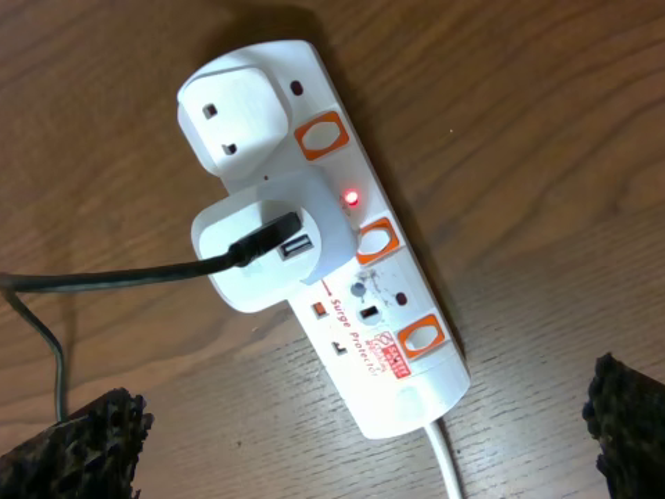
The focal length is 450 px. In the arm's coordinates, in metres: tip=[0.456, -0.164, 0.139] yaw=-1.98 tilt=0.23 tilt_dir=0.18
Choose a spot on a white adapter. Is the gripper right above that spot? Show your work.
White adapter: at (262, 117)
Going straight down, the gripper lands at: (381, 259)
Error right in the picture ≈ -0.053 m
Error up in the picture ≈ 0.065 m
Picture right, in the arm's axes = (cos(yaw), sin(yaw)) = (cos(-1.98), sin(-1.98)) = (-0.398, -0.917)
Picture up, in the arm's axes = (-sin(yaw), cos(yaw)) = (0.917, -0.398)
Move = error right × picture right + error up × picture up = -0.053 × (-0.398, -0.917) + 0.065 × (0.917, -0.398) = (0.081, 0.023) m
Target = tip + move = (0.456, -0.164) + (0.081, 0.023) = (0.537, -0.141) m
Length of the move = √(0.081² + 0.023²) = 0.084 m
Lined up (within 0.02 m)? 0.084 ≥ 0.02, so no
